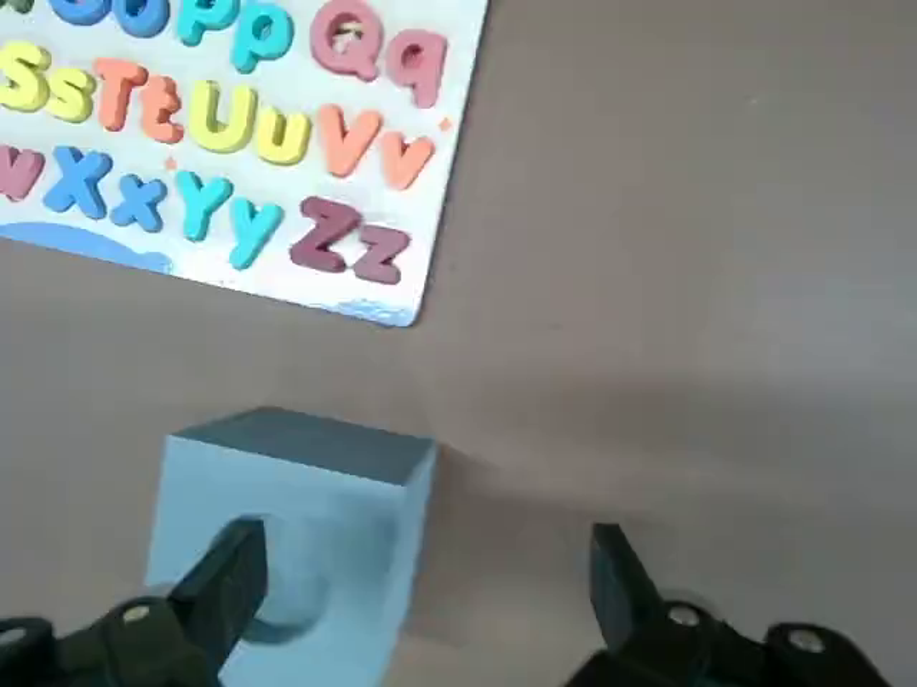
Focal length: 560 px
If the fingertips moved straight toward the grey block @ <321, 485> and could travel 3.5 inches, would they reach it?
Yep
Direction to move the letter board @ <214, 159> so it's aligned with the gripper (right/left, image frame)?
right
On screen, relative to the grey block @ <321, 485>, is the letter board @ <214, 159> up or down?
up
